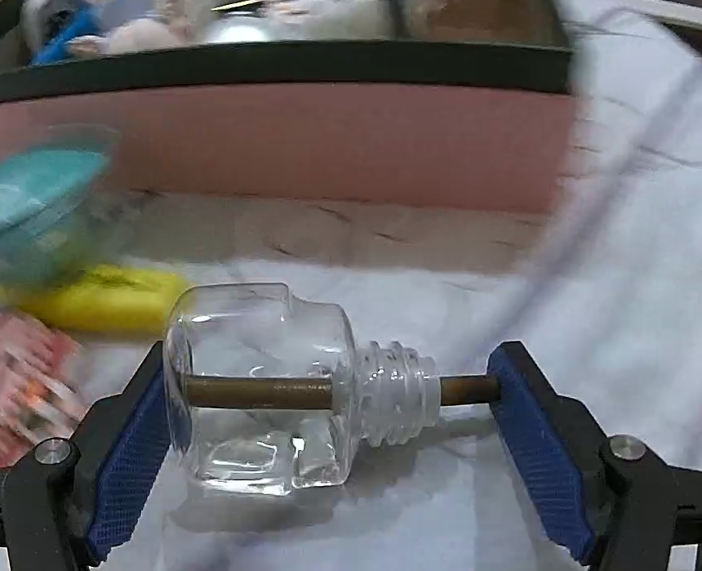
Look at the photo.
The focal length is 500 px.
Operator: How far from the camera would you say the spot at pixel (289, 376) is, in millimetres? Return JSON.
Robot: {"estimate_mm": 101}
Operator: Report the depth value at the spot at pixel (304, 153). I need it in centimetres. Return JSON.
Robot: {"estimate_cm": 14.8}
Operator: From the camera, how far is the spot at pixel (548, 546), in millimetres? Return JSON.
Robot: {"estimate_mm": 99}
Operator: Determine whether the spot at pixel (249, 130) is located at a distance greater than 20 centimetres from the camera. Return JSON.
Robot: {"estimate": false}
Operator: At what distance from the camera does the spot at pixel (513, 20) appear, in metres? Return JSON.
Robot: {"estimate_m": 0.153}
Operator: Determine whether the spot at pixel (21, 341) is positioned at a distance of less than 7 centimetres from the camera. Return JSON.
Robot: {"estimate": false}
